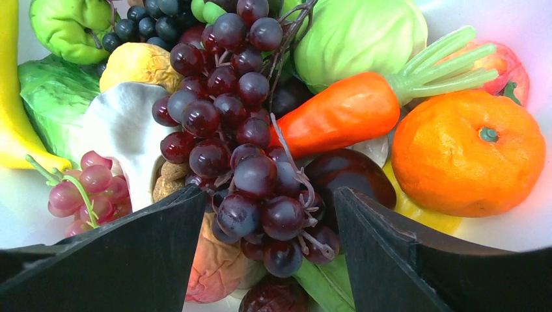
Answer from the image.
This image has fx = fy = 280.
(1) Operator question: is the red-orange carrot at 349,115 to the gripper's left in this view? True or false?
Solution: False.
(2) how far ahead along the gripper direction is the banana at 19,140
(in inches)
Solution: 2.7 in.
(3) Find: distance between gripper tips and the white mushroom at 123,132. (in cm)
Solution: 10.5 cm.
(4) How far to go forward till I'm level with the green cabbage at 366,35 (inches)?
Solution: 3.4 in.
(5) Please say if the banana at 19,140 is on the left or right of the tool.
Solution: Left.
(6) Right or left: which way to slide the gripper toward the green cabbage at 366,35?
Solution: Right.
